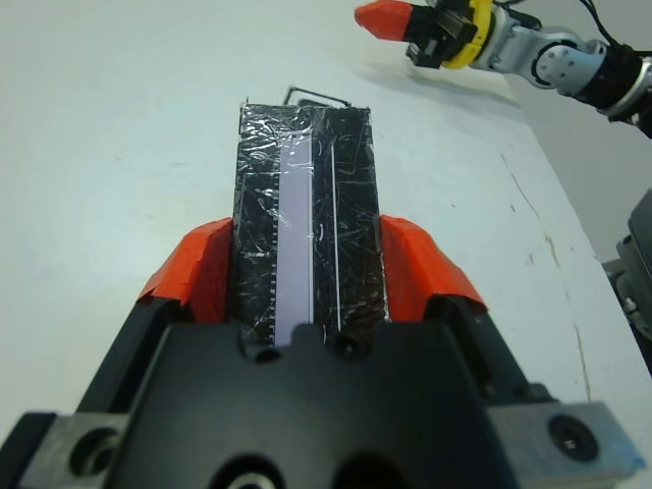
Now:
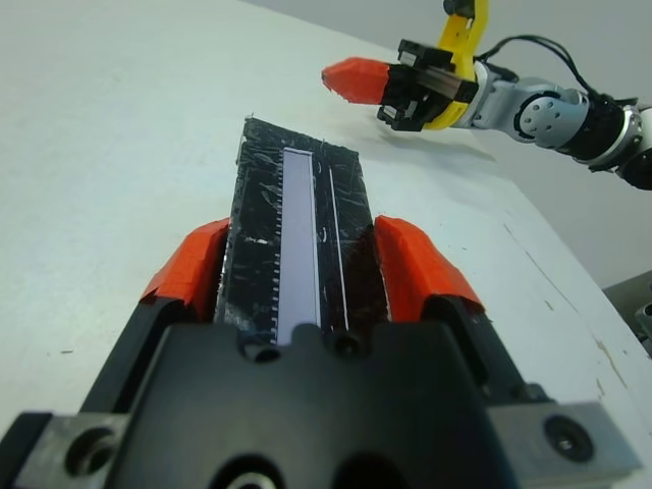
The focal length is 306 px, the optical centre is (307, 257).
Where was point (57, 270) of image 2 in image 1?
[155, 129]
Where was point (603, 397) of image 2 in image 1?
[517, 263]
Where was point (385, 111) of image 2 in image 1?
[411, 48]
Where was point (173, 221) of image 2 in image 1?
[222, 113]
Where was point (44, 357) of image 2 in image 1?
[149, 164]
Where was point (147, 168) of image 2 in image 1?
[208, 81]
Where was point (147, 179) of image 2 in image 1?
[208, 88]
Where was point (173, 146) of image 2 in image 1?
[227, 69]
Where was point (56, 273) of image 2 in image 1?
[155, 130]
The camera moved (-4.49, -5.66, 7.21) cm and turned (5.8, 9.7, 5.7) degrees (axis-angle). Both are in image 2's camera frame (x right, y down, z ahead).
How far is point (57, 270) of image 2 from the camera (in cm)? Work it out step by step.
In image 1: (155, 129)
Lens distortion: small
Corrected for the turn = (155, 129) rotated by (-5.8, -9.7, -5.7) degrees = (79, 172)
Disparity in y = 172 - 270 = -98 px
Pixels from centre = 172 - 257 = -85 px
Depth = (focal length * move down - pixels from centre * move ahead) / disparity = (306 * (-5.66) - (-85) * 7.21) / (-98) = (-1731.96 - (-612.85)) / (-98) = -1119.11 / (-98) = 11.4 cm
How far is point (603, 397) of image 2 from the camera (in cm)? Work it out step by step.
In image 1: (517, 263)
Lens distortion: too large to triangulate
Depth by eye ≈ 14.9 cm
